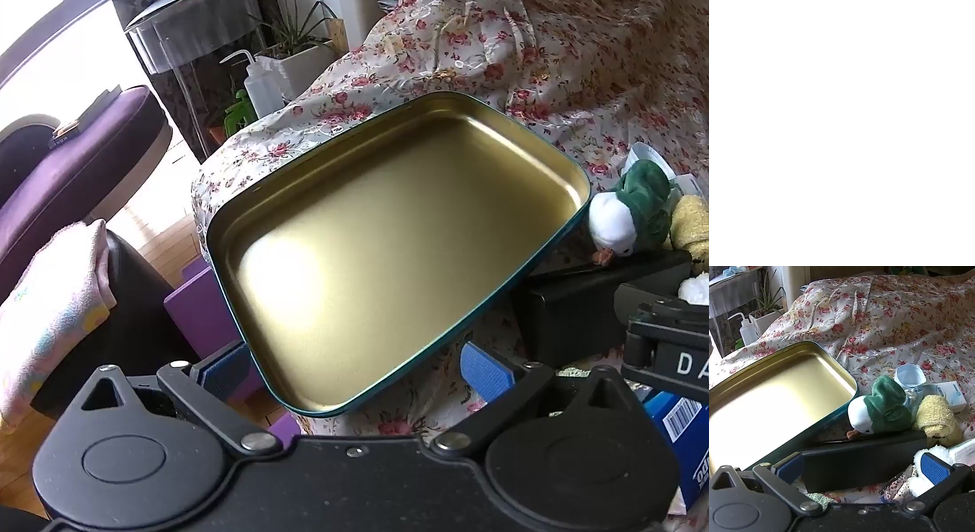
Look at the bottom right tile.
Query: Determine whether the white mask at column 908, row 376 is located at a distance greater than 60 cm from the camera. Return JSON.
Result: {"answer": false}
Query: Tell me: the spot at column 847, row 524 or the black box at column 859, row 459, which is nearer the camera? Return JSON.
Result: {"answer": "spot at column 847, row 524"}
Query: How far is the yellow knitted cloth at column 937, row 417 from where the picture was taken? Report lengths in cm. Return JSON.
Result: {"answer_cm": 18.6}
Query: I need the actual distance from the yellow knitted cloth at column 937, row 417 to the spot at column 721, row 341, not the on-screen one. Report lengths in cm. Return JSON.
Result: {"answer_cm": 89.1}
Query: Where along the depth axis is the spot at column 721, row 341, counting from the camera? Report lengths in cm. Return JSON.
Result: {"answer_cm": 68.5}
